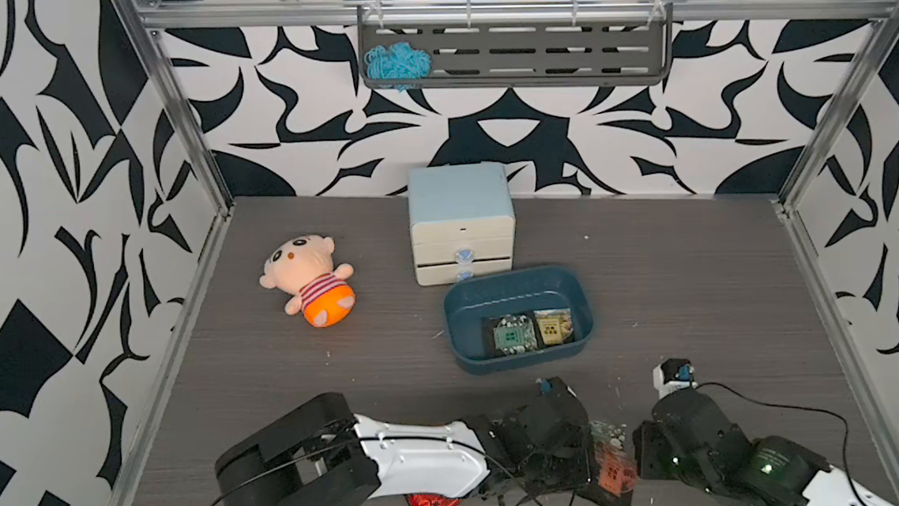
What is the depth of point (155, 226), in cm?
103.0
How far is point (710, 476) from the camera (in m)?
0.614
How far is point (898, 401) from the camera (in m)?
0.962
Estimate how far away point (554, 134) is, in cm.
115.4
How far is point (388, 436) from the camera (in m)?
0.531
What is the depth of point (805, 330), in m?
1.045
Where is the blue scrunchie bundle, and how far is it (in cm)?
(402, 59), 92.5 cm
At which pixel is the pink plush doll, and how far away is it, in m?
(305, 268), 1.020 m
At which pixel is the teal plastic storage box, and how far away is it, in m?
(530, 313), 1.042 m
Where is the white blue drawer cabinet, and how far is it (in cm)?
(463, 216), 98.6 cm
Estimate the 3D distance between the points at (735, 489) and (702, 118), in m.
0.753
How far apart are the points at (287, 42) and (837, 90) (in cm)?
96.0
